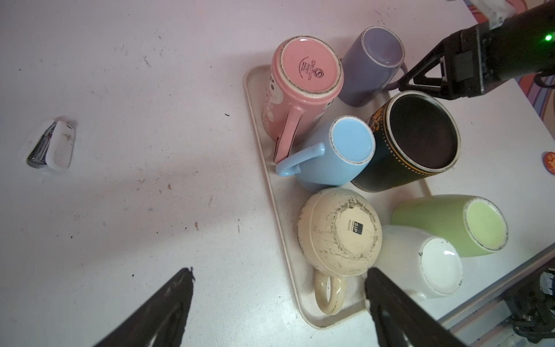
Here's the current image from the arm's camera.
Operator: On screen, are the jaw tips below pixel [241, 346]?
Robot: No.
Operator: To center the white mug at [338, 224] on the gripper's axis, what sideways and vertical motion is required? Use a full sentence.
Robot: To line the gripper up with the white mug at [338, 224] in its own frame, it should move 6.4 cm right and 5.1 cm down.
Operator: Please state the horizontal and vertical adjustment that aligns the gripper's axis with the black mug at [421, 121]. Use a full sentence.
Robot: The sideways and vertical offset from the gripper's axis to the black mug at [421, 121] is 18.7 cm right and 2.9 cm up.
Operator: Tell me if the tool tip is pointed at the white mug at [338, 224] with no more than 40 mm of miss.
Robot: No.
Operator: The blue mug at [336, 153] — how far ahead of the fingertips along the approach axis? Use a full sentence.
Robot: Projected onto the approach axis, the distance from the fingertips to the blue mug at [336, 153] comes to 13.2 cm.
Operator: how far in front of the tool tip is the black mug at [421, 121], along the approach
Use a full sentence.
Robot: The axial distance from the jaws to the black mug at [421, 121] is 18.8 cm.
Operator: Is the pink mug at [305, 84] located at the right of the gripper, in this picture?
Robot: Yes.
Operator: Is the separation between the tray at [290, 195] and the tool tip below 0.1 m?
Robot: No.
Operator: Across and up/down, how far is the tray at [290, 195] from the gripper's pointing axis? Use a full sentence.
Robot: The in-plane displacement from the gripper axis to the tray at [290, 195] amounts to 2.0 cm right and 7.8 cm down.
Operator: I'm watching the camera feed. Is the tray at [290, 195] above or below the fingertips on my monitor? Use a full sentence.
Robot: In the shot, the tray at [290, 195] is above the fingertips.
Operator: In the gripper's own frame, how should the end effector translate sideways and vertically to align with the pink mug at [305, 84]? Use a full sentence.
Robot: To line the gripper up with the pink mug at [305, 84] in its own frame, it should move 3.2 cm right and 7.1 cm up.
